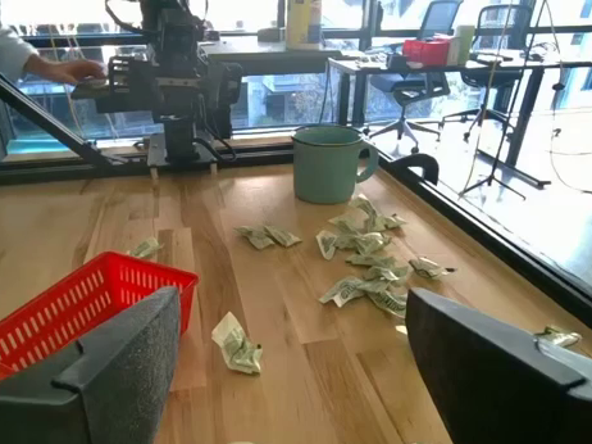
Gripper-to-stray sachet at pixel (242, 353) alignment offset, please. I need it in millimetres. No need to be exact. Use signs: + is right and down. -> (-25, 178)
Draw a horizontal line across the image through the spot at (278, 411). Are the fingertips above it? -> yes
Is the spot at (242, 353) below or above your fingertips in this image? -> below
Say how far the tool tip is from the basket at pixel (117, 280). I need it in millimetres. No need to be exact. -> 346
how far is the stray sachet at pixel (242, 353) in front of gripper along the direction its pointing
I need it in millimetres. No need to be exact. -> 218
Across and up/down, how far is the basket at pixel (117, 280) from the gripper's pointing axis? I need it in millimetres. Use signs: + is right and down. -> (-153, 136)
